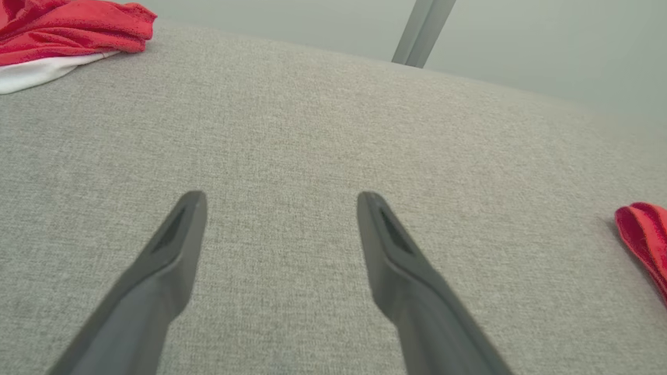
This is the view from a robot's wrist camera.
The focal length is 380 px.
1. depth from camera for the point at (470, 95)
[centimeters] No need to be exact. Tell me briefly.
The z-distance from the camera to the point at (470, 95) is 40 cm.
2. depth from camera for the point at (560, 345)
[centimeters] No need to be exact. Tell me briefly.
The z-distance from the camera to the point at (560, 345) is 20 cm.
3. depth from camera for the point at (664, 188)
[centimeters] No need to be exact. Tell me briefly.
The z-distance from the camera to the point at (664, 188) is 36 cm.
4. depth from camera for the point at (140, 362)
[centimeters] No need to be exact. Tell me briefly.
The z-distance from the camera to the point at (140, 362) is 6 cm.
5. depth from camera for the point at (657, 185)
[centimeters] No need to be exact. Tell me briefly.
The z-distance from the camera to the point at (657, 185) is 36 cm.
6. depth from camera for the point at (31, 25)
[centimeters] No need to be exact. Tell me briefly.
The z-distance from the camera to the point at (31, 25) is 22 cm.
